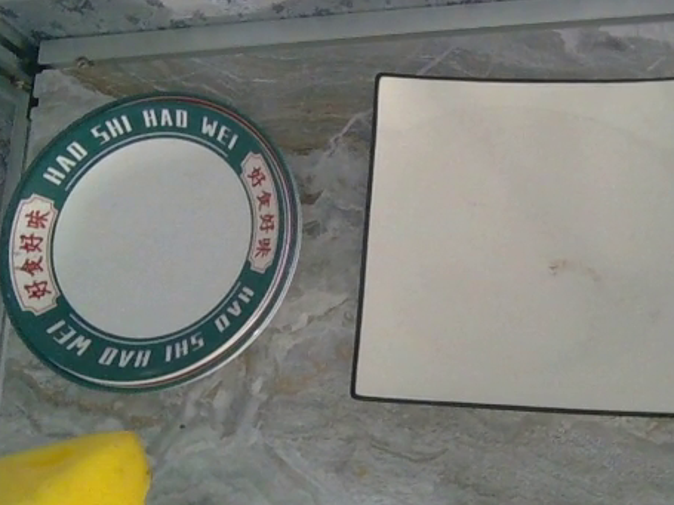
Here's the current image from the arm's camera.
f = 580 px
Quick sanity check: is the top round plate at pixel (150, 228) closer than 0.5 meters to the end effector tips?
=> Yes
How far must the arm move sideways so the gripper is aligned with the square cream plate at pixel (535, 274)? In meters, please. Tell me briefly.
=> Should be 0.066 meters right.
How far forward of the tool tip is the square cream plate at pixel (535, 274), along the tool axis? In meters, please. Tell me briefly.
=> Approx. 0.264 meters.
